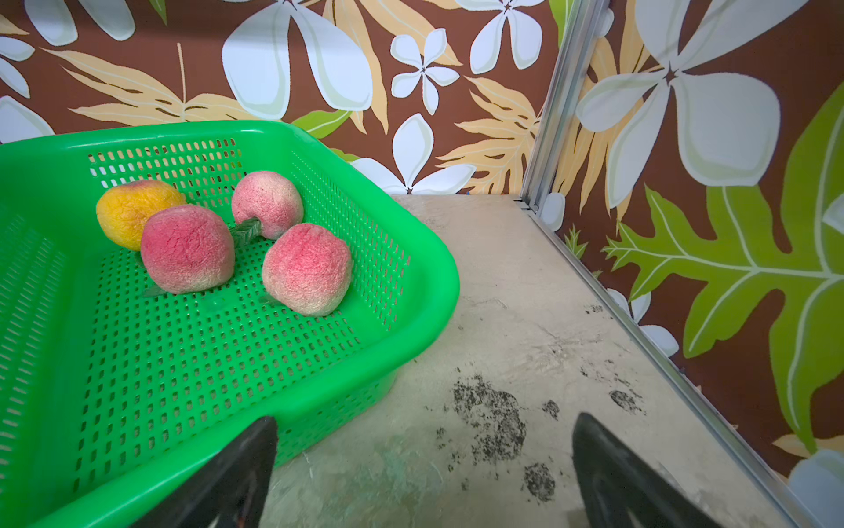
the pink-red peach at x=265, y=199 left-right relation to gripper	left
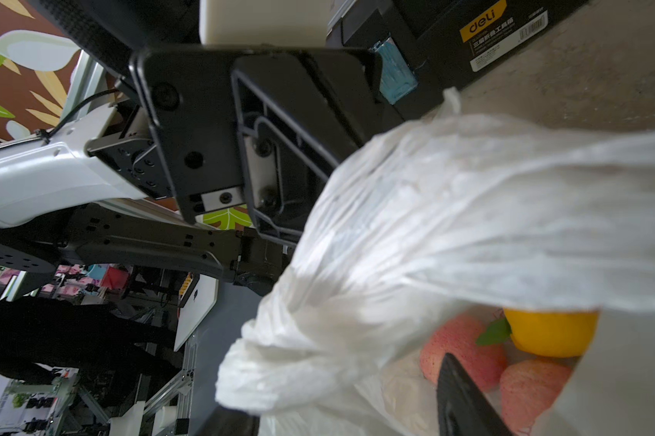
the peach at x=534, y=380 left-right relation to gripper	right
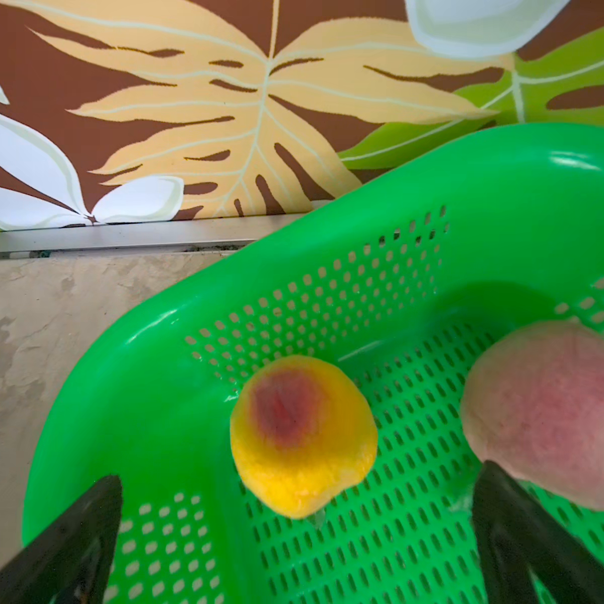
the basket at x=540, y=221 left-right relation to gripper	right
